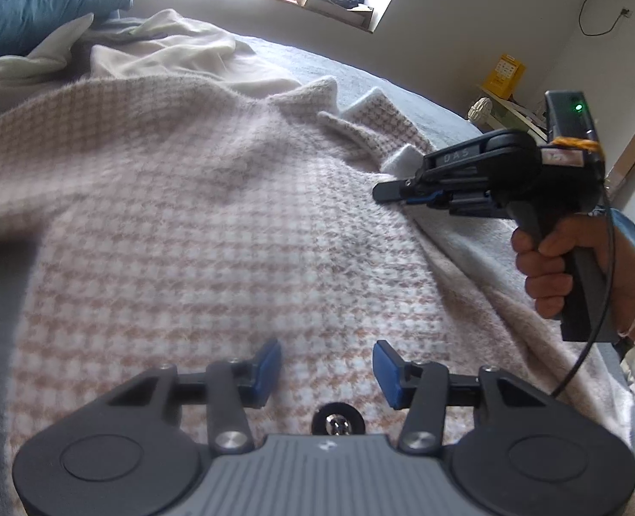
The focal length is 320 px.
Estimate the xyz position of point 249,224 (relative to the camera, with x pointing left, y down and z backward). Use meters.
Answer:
(0.047, -0.024, -0.219)

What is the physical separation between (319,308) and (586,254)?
0.192 meters

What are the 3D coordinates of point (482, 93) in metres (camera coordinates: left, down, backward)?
(-1.052, -1.077, -1.668)

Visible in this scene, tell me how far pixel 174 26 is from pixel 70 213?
1.748 feet

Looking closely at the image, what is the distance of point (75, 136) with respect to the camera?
0.200m

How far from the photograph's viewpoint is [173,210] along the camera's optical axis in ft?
0.650

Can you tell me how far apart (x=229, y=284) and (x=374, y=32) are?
5.940 feet

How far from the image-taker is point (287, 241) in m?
0.221

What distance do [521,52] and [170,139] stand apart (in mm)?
2338

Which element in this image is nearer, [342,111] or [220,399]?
[220,399]

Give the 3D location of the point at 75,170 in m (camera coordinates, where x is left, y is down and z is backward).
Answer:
(0.185, -0.068, -0.185)

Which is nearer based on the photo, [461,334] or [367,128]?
[461,334]

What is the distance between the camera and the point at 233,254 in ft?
0.643

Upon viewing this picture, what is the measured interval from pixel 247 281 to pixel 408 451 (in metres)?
0.144

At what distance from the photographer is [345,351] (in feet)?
0.594

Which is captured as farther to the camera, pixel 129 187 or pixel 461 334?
pixel 461 334

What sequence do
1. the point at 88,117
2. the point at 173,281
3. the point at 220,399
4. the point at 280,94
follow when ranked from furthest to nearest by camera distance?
the point at 280,94 > the point at 88,117 > the point at 173,281 > the point at 220,399

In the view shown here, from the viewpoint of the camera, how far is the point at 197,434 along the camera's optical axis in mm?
119

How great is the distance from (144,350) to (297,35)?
1.747 m

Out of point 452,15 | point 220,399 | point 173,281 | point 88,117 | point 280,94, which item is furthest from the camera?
point 452,15

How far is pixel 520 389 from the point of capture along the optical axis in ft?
0.254

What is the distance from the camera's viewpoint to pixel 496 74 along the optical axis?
154.2 cm

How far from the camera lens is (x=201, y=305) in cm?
16.6
